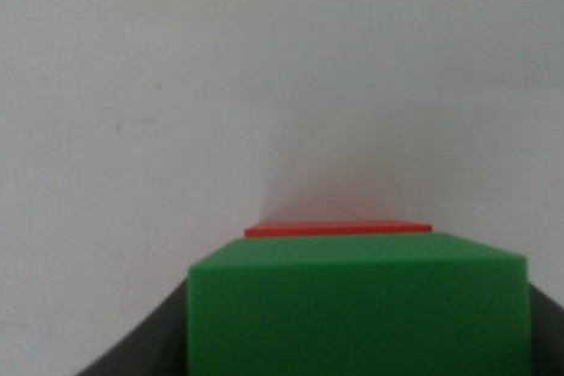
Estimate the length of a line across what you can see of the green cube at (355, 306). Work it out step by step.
Physical span ≈ 5.5 cm
Opposite edges: (188, 306), (529, 307)
Apparent span = sqrt((529 - 188)^2 + (307 - 306)^2) = 341 px
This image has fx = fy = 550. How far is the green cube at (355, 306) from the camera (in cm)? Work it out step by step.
Distance = focal length * physical span / apparent span = 550 * 5.5 / 341 = 8.9 cm
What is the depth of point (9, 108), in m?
0.186
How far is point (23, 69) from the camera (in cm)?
18.7
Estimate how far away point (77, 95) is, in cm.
18.8
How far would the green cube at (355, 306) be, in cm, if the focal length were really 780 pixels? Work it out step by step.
Distance = focal length * physical span / apparent span = 780 * 5.5 / 341 = 12.6 cm
